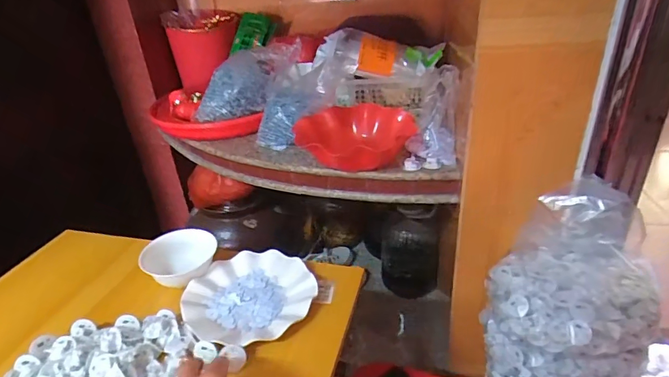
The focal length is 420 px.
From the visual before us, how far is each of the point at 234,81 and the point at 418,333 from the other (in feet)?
2.56

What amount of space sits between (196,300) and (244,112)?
48.6 cm

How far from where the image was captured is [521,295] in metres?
0.63

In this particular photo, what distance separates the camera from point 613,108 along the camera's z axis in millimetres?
618

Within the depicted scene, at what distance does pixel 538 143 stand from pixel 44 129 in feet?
4.13

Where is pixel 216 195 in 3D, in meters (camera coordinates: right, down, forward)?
(-0.314, 0.019, 1.127)

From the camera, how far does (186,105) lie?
40.77 inches

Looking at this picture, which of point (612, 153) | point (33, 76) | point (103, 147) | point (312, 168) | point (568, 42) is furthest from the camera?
point (103, 147)

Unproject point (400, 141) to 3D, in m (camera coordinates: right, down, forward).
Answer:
(0.116, -0.083, 0.744)

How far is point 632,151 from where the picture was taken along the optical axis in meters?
0.65

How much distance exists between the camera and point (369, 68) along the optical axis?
91.0 centimetres

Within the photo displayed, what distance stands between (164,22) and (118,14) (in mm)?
145

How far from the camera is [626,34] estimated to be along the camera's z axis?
0.57 metres

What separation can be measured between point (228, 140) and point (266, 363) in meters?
0.56

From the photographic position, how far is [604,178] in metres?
0.67

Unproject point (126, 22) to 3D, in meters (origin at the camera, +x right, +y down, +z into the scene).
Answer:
(-0.508, -0.404, 1.036)

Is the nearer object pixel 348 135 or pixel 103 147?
pixel 348 135

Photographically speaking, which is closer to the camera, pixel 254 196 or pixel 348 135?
pixel 348 135

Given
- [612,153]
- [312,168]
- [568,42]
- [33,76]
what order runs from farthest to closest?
1. [33,76]
2. [312,168]
3. [612,153]
4. [568,42]

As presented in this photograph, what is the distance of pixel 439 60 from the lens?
907 mm

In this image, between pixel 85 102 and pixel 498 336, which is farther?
pixel 85 102

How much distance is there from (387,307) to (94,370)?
0.83 m

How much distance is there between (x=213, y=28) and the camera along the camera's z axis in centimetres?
119.1
